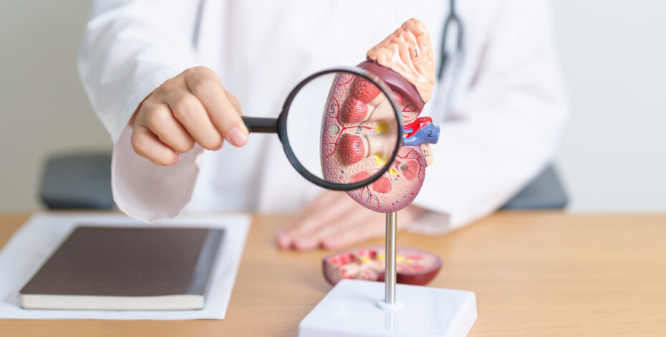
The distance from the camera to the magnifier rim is 31.9 inches.
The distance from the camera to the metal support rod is 34.0 inches.
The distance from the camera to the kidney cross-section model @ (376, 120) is 31.1 inches.
